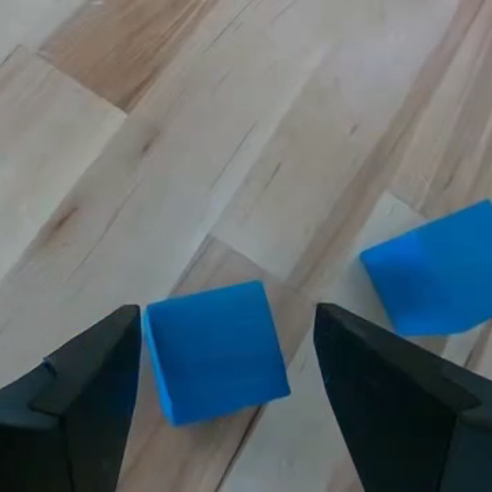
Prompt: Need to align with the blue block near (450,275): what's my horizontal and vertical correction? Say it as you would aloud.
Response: Right six centimetres / up one centimetre.

